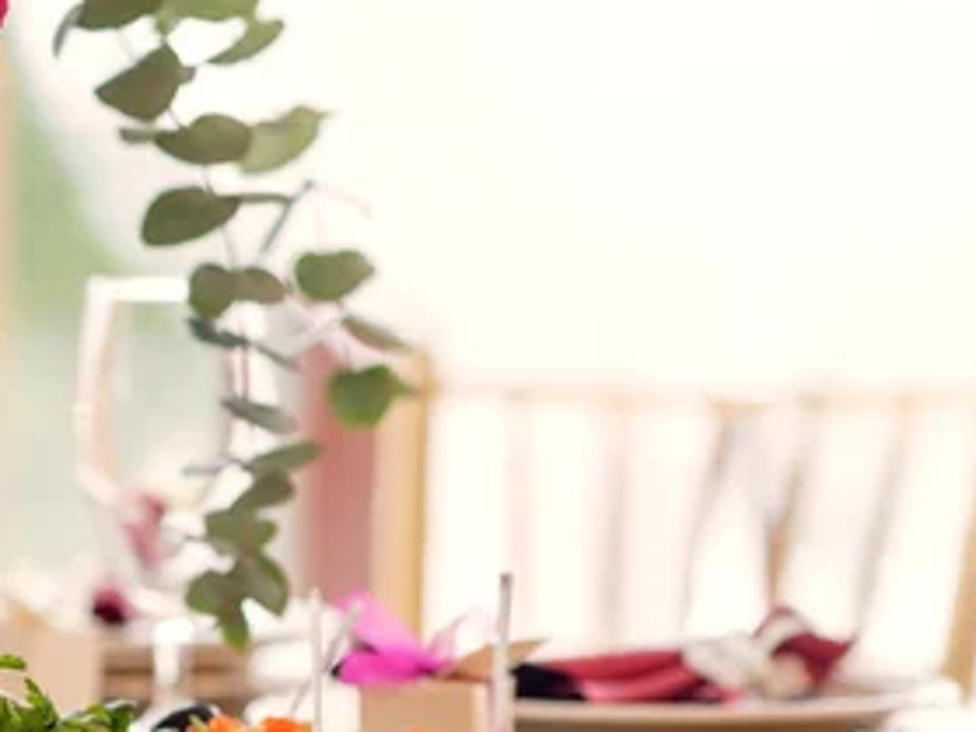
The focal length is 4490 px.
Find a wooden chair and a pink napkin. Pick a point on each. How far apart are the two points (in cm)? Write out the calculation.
Wooden chair: at (729, 481), depth ≈ 312.3 cm
Pink napkin: at (683, 667), depth ≈ 204.8 cm
Offset across the image ≈ 18.8 cm
Depth offset = 312.3 - 204.8 = 107.5 cm
Total distance = √(offset across the image² + depth offset²) = √(18.8² + 107.5²) = 109.1 cm
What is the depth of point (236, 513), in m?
1.92
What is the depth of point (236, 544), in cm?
191.6
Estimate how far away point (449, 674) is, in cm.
187.8
